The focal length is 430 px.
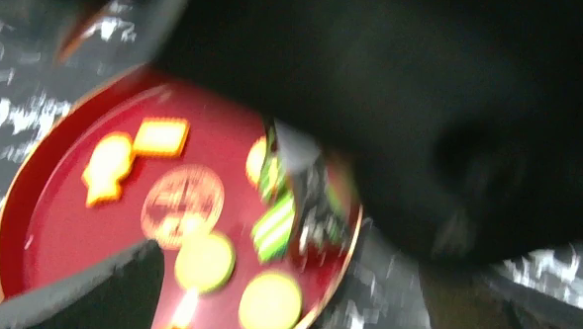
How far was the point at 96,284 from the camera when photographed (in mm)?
97

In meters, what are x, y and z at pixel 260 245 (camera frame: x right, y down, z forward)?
(-0.023, 0.060, 0.315)

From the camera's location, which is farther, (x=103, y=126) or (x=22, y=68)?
(x=22, y=68)

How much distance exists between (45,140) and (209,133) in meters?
0.151

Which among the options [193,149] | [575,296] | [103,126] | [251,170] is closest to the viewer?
[575,296]

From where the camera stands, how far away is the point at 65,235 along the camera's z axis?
1.195ft

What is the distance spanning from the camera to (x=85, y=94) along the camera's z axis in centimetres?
45.5

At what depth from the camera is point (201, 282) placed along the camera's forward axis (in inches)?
12.47

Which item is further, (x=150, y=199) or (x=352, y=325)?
(x=150, y=199)

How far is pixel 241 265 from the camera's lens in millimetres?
324

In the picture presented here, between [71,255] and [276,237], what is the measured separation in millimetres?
180

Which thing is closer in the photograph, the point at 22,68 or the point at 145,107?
the point at 145,107

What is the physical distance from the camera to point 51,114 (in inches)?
17.59

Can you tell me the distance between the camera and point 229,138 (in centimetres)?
39.0

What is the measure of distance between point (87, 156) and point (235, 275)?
193mm

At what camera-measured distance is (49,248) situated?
36.1cm

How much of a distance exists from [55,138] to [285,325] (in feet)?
0.914

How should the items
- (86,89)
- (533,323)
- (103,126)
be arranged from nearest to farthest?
(533,323), (103,126), (86,89)

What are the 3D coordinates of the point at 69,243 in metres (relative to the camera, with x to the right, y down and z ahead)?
(-0.188, 0.067, 0.360)

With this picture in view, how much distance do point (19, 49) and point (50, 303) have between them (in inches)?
20.84

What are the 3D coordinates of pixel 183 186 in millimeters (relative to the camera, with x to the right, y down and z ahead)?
(-93, 19, 370)

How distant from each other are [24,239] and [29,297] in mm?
331

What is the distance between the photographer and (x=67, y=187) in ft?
1.279
